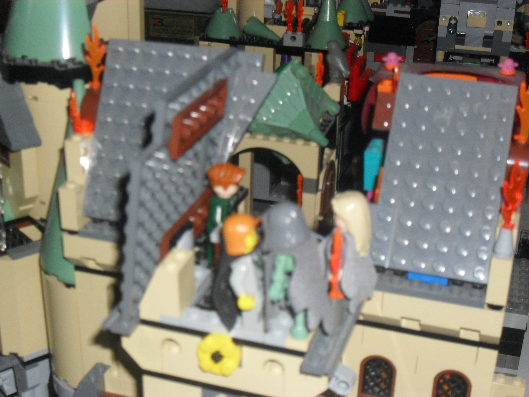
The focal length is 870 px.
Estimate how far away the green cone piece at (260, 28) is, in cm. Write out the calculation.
Opposite edges: (243, 28), (279, 37)
Physical size ≈ 3.0 cm
Size in the image = √((279 - 243)² + (37 - 28)²) = 37 px
Distance = focal length × physical size / size in the image = 870 × 3.0 / 37 = 70.5 cm
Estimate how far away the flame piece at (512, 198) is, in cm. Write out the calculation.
Opposite edges: (517, 158), (506, 229)
Physical size ≈ 2.7 cm
Size in the image = √((517 - 506)² + (229 - 158)²) = 72 px
Distance = focal length × physical size / size in the image = 870 × 2.7 / 72 = 32.6 cm
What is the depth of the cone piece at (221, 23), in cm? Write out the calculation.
Opposite edges: (205, 30), (241, 30)
Physical size ≈ 3.0 cm
Size in the image = 241 - 205 = 36 px
Distance = focal length × physical size / size in the image = 870 × 3.0 / 36 = 72.5 cm
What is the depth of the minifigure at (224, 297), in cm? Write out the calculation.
Opposite edges: (246, 213), (228, 330)
Physical size ≈ 4.2 cm
Size in the image = √((246 - 228)² + (330 - 213)²) = 118 px
Distance = focal length × physical size / size in the image = 870 × 4.2 / 118 = 31.0 cm
